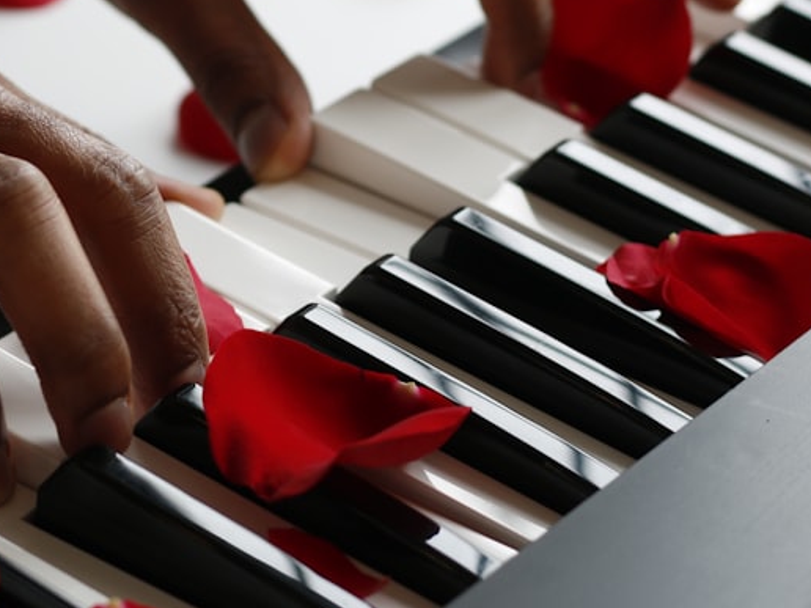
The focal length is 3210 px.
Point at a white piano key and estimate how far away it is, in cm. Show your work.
Location: (440, 172)
Opposite edges: (318, 118), (616, 247)
Apparent size = sqrt((616 - 318)**2 + (247 - 118)**2) = 325 px
Physical size ~ 8.0 cm
Distance from the camera = focal length * physical size / apparent size = 3210 * 8.0 / 325 = 79.0 cm
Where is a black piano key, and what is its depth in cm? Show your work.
Location: (335, 508)
Opposite edges: (146, 413), (477, 580)
Apparent size = sqrt((477 - 146)**2 + (580 - 413)**2) = 371 px
Physical size ~ 7.7 cm
Distance from the camera = focal length * physical size / apparent size = 3210 * 7.7 / 371 = 66.6 cm
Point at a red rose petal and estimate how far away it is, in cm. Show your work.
Location: (313, 415)
Opposite edges: (206, 406), (455, 428)
Apparent size = sqrt((455 - 206)**2 + (428 - 406)**2) = 250 px
Physical size ~ 5.2 cm
Distance from the camera = focal length * physical size / apparent size = 3210 * 5.2 / 250 = 66.8 cm
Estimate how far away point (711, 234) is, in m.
0.754
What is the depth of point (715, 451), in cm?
68.1
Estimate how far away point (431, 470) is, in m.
0.682
